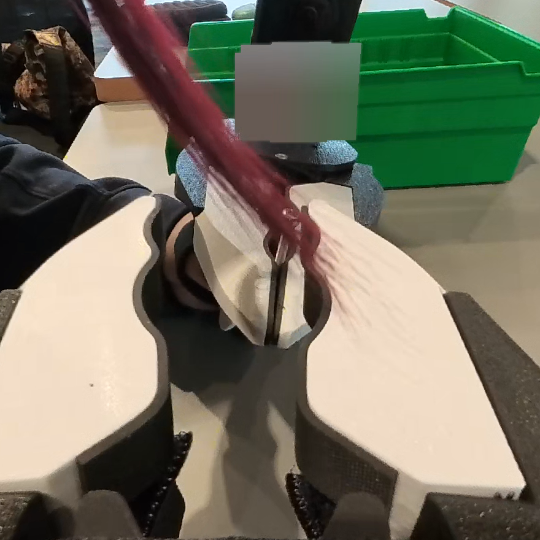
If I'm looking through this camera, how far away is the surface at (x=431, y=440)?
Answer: 2.7 in.
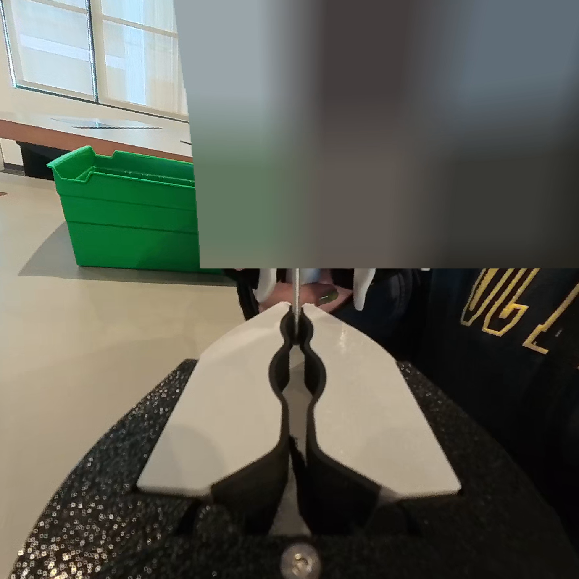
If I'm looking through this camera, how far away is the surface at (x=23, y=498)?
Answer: 5.9 in.
